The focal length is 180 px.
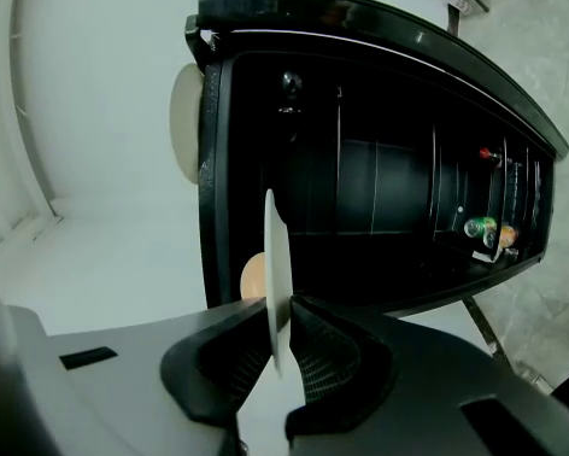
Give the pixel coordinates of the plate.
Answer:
(276,264)

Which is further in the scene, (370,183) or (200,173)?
(370,183)

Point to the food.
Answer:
(251,275)

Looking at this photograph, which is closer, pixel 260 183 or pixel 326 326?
pixel 326 326

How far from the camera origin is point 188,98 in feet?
0.489

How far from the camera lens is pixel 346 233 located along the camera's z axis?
53.6 cm

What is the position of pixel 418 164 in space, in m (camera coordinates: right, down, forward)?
(0.433, -0.194, 0.481)

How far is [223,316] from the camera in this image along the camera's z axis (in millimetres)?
83

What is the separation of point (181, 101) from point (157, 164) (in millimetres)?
787

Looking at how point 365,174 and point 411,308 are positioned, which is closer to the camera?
point 411,308

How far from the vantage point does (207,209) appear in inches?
7.61

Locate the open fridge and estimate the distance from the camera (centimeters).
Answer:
(383, 179), 49.3 centimeters

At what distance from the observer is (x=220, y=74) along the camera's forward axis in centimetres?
15.7

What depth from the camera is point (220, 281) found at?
0.216m

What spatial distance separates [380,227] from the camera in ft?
1.755

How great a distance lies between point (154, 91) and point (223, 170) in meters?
0.820

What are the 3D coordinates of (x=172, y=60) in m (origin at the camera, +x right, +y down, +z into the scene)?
(-0.465, -0.671, 0.495)

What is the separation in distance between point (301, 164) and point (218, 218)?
0.334 meters

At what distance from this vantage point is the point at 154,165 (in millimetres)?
727

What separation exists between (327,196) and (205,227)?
373mm
